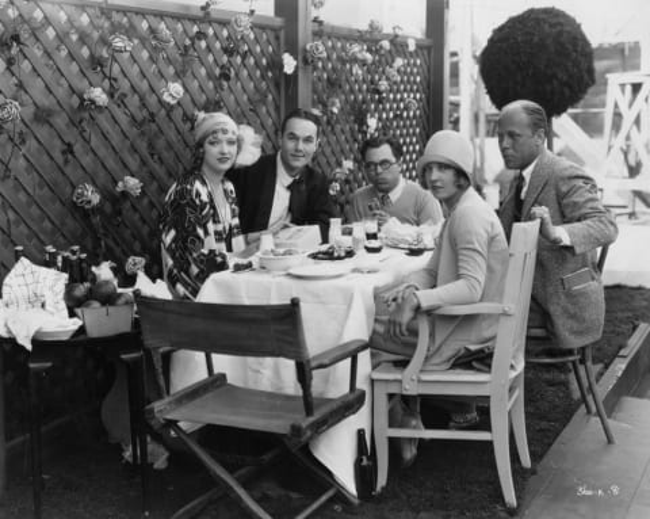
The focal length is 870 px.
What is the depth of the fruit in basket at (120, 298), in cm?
330.9
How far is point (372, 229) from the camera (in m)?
4.004
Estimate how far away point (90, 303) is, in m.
3.217
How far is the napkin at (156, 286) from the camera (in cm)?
357.2
